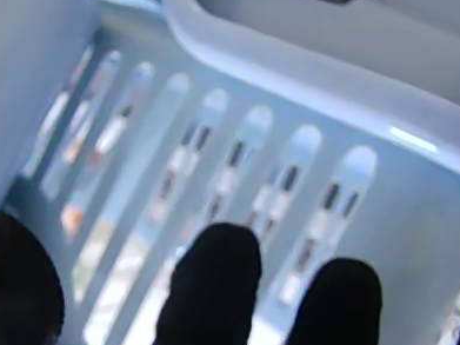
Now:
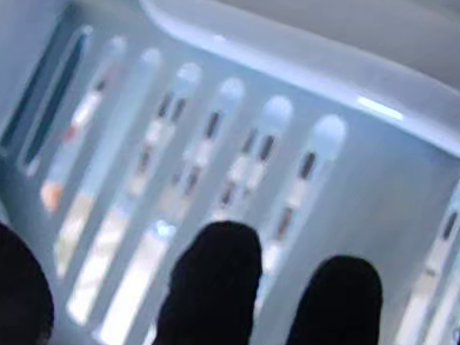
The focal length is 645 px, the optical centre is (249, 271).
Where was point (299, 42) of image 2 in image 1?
[330, 72]
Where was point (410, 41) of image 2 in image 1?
[445, 73]
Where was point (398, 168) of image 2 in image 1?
[429, 203]
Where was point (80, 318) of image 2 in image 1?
out of view
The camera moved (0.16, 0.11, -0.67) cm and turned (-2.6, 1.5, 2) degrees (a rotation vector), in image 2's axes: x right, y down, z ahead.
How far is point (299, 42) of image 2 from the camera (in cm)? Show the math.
Same point in image 1: (330, 72)
Lens distortion: small
Without the rotation = (330, 72) rotated by (2.6, -1.5, -2) degrees = (306, 38)
Parallax in x = 306 - 299 = 7 px, too small to triangulate
Depth by eye ~ 18.4 cm
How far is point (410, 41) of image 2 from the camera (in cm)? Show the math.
Same point in image 1: (445, 73)
Lens distortion: small
Without the rotation = (445, 73) rotated by (2.6, -1.5, -2) degrees = (422, 36)
Parallax in x = 422 - 410 = 12 px
Pixels from centre = 422 - 249 = 173 px
Depth = (focal length * move right - pixels from centre * move ahead) / parallax = (645 * 0.16 - 173 * (-0.67)) / 12 = (103.2 - (-115.91)) / 12 = 219.11 / 12 = 18.3 cm
